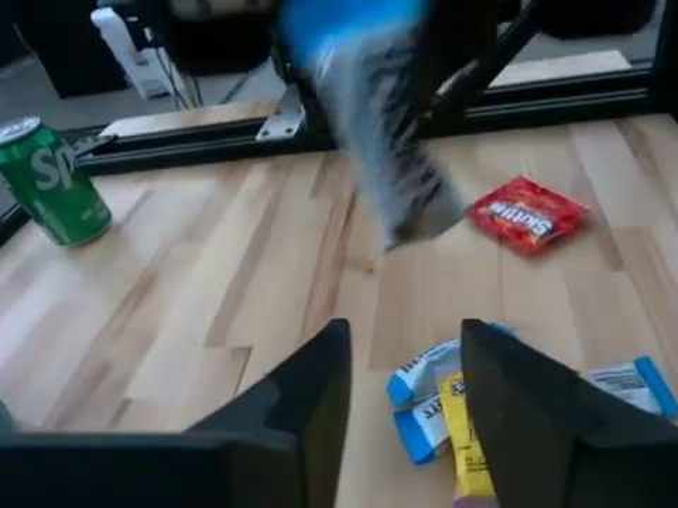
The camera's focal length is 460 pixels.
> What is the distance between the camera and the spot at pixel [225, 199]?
Approx. 50.6cm
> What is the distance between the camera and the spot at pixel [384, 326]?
Approx. 32.3cm
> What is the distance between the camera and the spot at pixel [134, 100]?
Approx. 356.5cm
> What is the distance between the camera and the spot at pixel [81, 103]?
Approx. 380.1cm
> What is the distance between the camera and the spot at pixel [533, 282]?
Approx. 32.0cm
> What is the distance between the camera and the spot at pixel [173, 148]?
Approx. 60.0cm
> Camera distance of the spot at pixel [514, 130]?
Approx. 47.9cm
